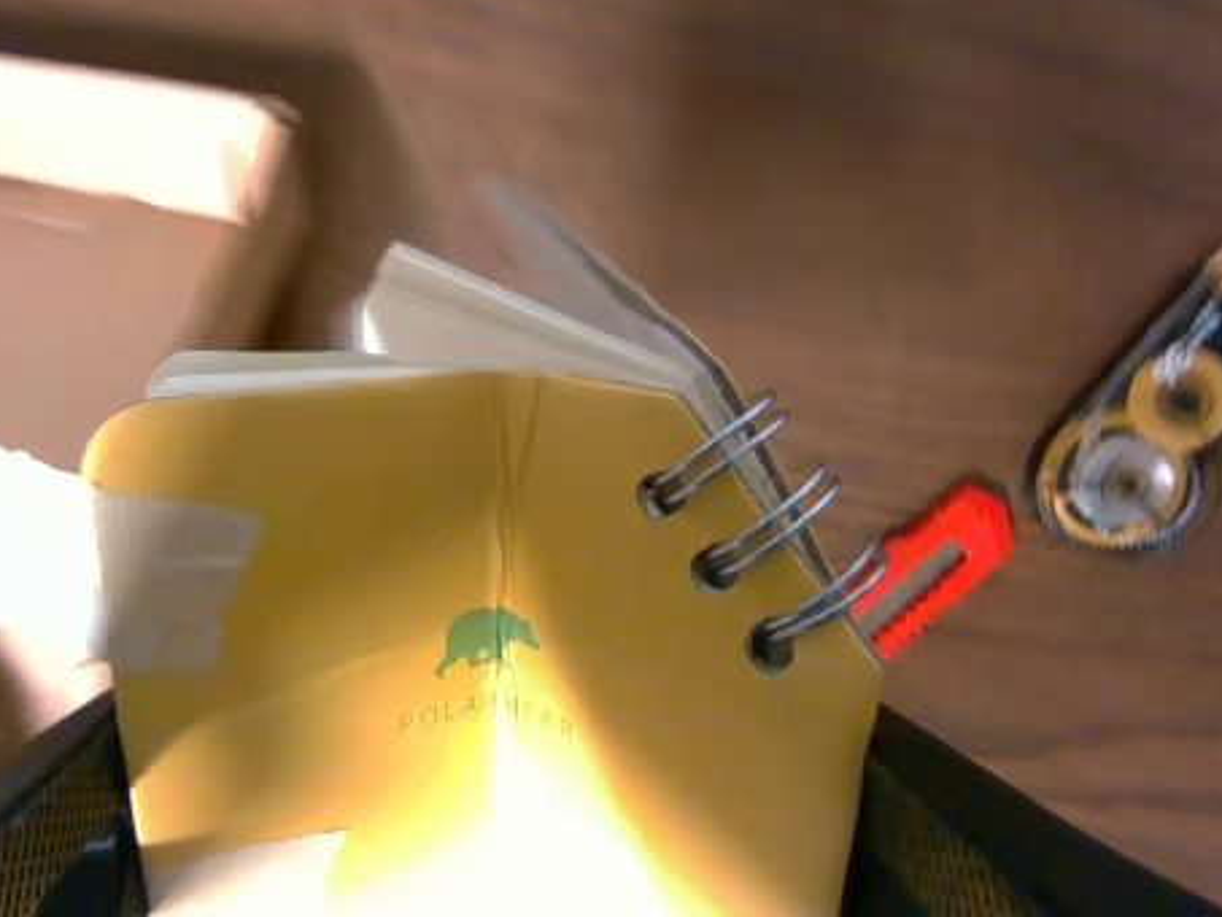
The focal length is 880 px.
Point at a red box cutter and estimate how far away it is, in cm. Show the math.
Location: (948, 548)
Edges: (901, 528), (960, 598)
Span in the image = √((960 − 901)² + (598 − 528)²) = 92 px
Real span ≈ 2.8 cm
Depth = focal length × real span ÷ span in the image = 880 × 2.8 ÷ 92 = 26.8 cm
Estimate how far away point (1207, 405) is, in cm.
24.4
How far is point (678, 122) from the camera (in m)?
0.259
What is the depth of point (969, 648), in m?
0.273
